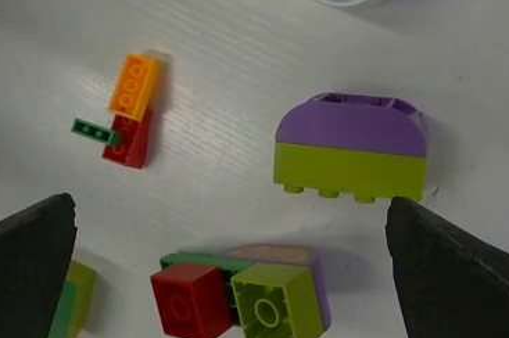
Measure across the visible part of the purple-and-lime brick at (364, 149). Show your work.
Real size: about 6.3 cm
Endpoints: (274, 142), (426, 154)
Size in the image = sqrt((426 - 274)^2 + (154 - 142)^2) = 152 px
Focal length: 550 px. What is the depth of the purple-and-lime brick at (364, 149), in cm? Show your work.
Depth = focal length * real size / size in the image = 550 * 6.3 / 152 = 22.8 cm
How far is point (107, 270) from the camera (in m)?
0.323
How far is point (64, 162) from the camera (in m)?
0.318
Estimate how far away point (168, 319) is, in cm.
27.0
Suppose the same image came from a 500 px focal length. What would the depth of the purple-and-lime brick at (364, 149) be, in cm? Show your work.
Depth = focal length * real size / size in the image = 500 * 6.3 / 152 = 20.7 cm
